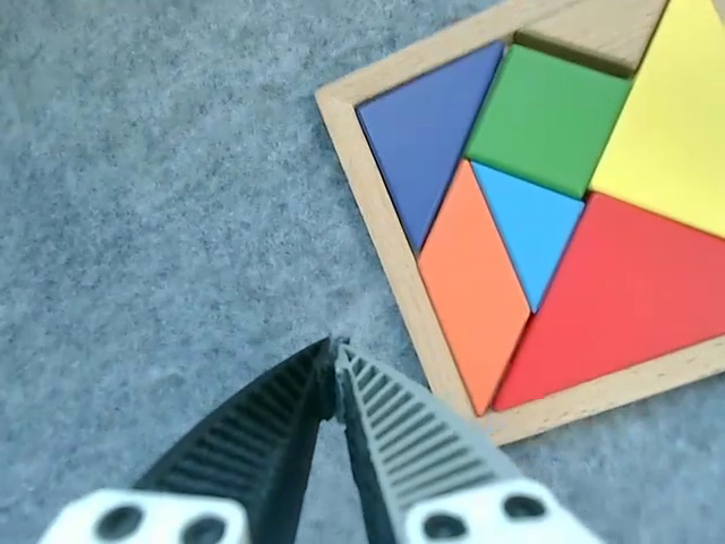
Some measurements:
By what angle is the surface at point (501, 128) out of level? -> ~3 degrees
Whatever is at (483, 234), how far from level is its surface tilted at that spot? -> ~3 degrees
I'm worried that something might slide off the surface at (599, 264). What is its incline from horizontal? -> ~2 degrees
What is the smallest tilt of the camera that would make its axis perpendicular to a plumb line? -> ~79 degrees
